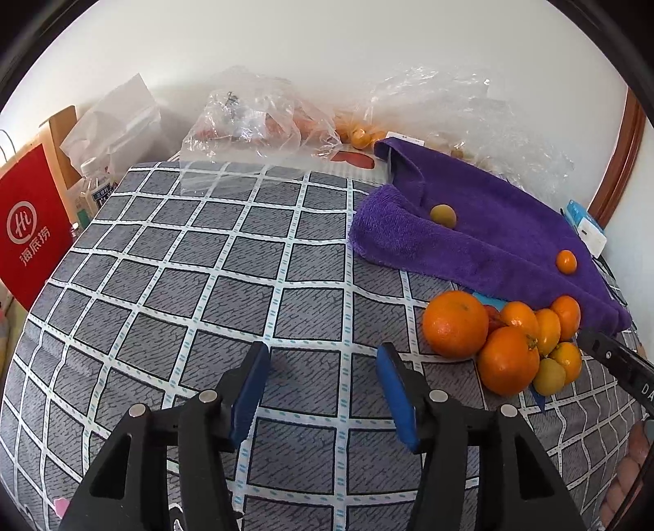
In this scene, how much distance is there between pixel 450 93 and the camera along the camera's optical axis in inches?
11.06

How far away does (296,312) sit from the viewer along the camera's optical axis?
0.457ft

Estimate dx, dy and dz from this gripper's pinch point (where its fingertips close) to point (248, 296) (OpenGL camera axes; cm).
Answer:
(-4.3, 2.7, -1.2)

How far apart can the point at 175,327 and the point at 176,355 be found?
18mm

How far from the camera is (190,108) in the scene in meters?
0.367

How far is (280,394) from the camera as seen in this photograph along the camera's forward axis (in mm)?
109

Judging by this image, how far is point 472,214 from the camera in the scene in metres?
0.244

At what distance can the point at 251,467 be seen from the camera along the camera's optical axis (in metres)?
0.084

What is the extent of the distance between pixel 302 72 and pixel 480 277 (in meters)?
0.427

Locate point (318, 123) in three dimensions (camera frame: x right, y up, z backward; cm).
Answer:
(-0.5, 18.6, -24.8)

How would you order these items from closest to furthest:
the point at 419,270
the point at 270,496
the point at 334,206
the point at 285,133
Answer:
1. the point at 270,496
2. the point at 419,270
3. the point at 334,206
4. the point at 285,133

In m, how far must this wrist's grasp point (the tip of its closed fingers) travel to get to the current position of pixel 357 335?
0.020

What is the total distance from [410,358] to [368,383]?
1.22 inches

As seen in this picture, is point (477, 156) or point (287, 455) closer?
point (287, 455)

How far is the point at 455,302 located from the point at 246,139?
25.6 centimetres

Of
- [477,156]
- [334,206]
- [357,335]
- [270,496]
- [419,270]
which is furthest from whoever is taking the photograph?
[477,156]

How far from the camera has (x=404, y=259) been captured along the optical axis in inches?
6.68

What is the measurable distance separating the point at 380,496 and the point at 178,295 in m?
0.153

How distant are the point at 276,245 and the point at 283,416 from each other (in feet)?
0.371

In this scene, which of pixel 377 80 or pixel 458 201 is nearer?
pixel 458 201

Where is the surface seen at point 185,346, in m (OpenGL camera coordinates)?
(-0.073, -0.033, -0.116)

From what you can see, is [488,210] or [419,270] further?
[488,210]

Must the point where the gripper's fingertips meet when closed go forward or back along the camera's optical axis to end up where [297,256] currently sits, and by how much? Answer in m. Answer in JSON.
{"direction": "forward", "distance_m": 0.037}

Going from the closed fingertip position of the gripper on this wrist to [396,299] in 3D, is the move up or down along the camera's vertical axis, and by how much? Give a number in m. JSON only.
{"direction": "up", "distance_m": 0.025}

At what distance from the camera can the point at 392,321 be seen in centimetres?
14.5

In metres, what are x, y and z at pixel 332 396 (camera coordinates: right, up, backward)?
(0.004, -0.053, -0.110)

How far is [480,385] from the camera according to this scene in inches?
4.69
